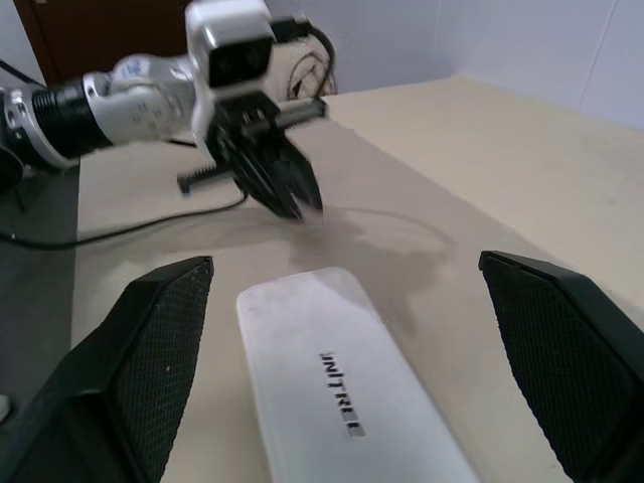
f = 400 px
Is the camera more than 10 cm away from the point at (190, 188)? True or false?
true
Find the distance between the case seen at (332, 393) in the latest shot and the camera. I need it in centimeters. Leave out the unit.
23.8
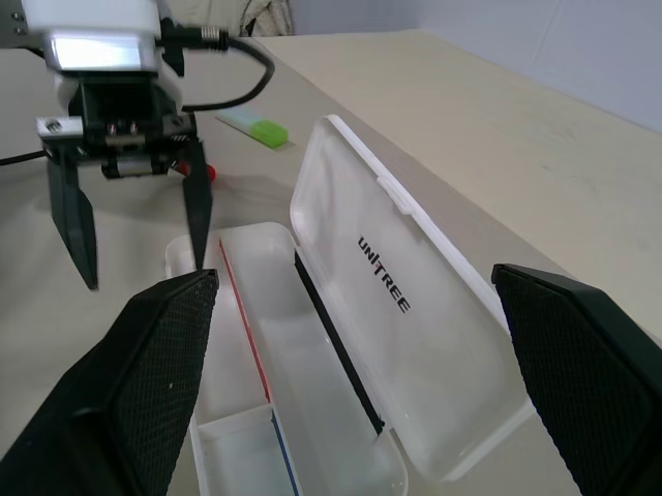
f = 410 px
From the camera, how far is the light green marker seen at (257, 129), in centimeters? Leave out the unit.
42.8
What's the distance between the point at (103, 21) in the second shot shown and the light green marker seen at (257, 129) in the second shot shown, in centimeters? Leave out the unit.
27.8
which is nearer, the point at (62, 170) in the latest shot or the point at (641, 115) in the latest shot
point at (62, 170) in the latest shot
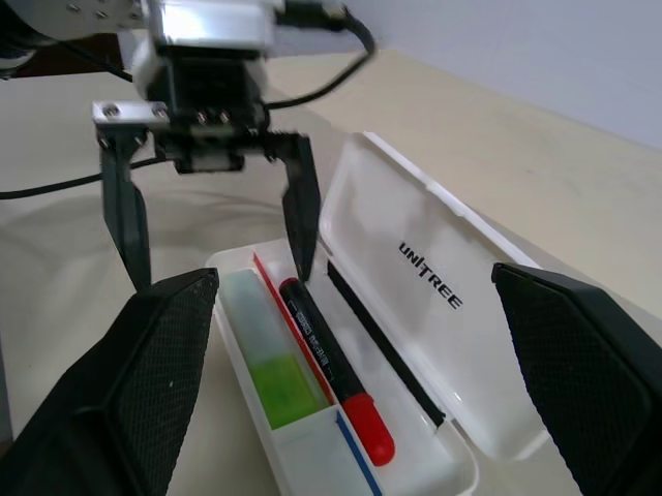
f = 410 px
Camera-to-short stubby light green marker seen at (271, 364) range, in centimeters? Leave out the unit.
23.5
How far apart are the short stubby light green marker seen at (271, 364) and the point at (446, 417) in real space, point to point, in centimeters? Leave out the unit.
10.0
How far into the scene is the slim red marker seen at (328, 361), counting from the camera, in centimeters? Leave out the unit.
23.1
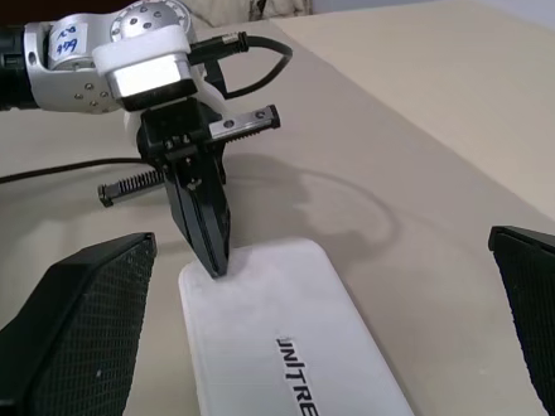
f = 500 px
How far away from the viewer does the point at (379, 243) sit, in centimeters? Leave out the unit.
34.2
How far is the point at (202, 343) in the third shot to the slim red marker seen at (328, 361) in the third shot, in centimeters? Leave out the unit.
15.1
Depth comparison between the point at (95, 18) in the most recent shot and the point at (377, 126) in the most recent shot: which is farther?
point at (377, 126) in the most recent shot
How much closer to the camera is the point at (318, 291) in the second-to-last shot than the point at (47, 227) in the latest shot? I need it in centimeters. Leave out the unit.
7.7
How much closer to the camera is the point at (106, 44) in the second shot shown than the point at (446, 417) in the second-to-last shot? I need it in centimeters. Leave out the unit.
5.5
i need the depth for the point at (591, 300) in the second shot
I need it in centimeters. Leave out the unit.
7.1
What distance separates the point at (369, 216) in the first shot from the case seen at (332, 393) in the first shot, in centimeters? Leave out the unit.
21.9
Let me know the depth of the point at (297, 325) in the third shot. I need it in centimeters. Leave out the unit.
25.7
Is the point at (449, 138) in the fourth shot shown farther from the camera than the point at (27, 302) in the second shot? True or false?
true
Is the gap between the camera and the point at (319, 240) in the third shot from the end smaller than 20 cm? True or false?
false
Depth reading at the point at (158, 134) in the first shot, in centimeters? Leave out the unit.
33.4
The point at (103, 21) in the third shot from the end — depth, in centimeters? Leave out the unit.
15.3
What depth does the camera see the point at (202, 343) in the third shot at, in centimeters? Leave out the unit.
9.0
